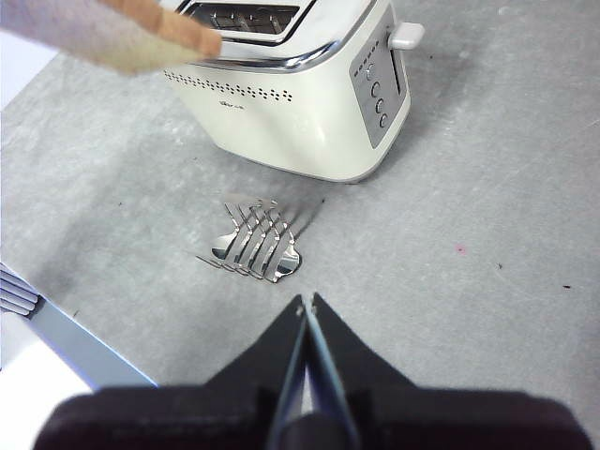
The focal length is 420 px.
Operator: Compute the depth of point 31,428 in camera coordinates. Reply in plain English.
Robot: Seen from the camera, point 31,428 lies at a depth of 45.4 cm.
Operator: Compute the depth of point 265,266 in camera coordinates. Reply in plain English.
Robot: Seen from the camera, point 265,266 lies at a depth of 46.0 cm.
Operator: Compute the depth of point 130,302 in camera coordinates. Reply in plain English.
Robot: Seen from the camera, point 130,302 lies at a depth of 49.6 cm.
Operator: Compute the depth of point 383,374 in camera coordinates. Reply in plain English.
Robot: Seen from the camera, point 383,374 lies at a depth of 8.4 cm.
